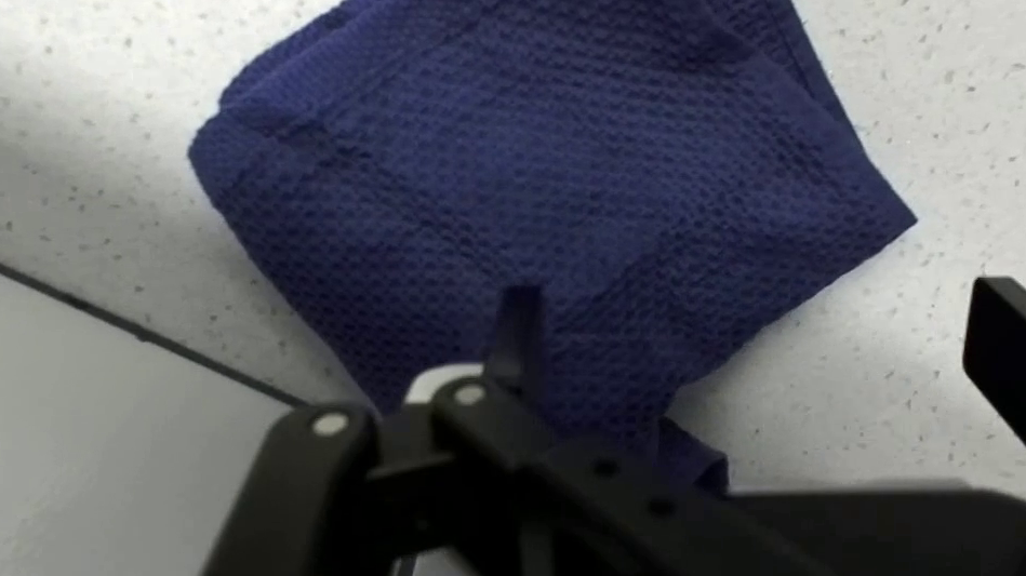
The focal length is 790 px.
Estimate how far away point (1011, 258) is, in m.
0.292
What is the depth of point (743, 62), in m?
0.250
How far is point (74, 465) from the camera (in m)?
0.238
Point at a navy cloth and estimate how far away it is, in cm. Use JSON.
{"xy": [549, 121], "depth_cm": 25.6}
